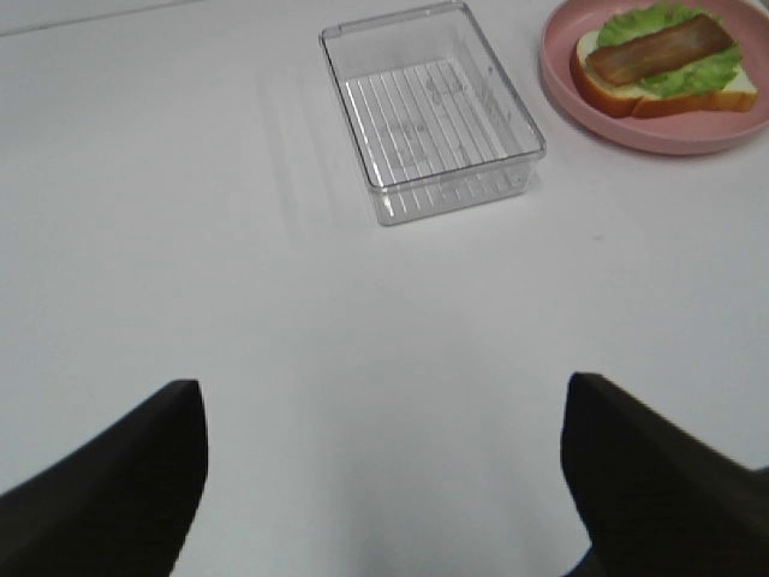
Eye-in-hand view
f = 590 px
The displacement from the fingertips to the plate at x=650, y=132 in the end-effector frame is 21.3 cm right, 0.2 cm up and 36.4 cm forward.
